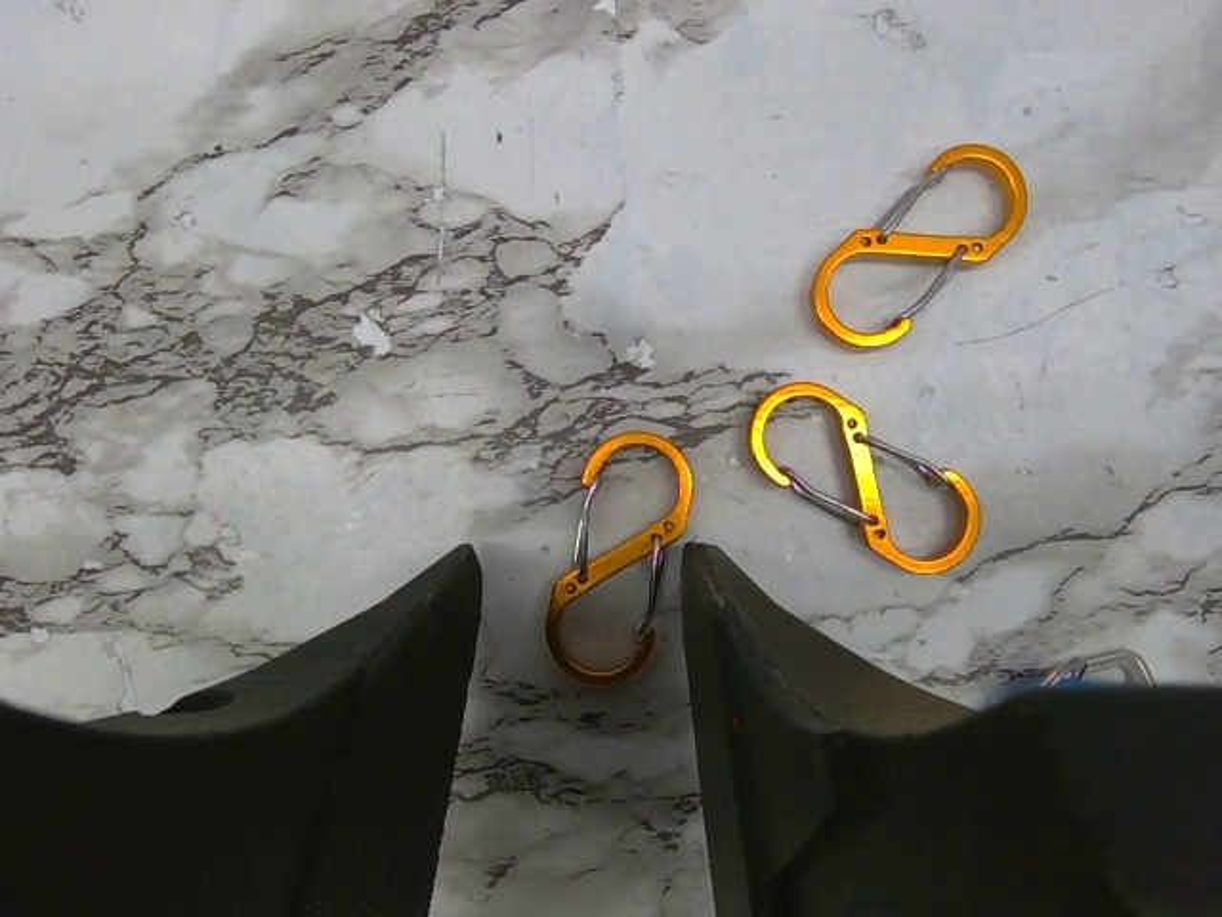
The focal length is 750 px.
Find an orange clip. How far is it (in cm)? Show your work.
Pixel: (875, 243)
Opposite edges: (826, 330), (1013, 163)
Apparent span = √((1013 − 826)² + (330 − 163)²) = 251 px
Real span ≈ 5.1 cm
Distance = focal length × real span / apparent span = 750 × 5.1 / 251 = 15.2 cm
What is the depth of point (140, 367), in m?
0.154
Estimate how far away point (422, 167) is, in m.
0.155
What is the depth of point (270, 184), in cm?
15.5
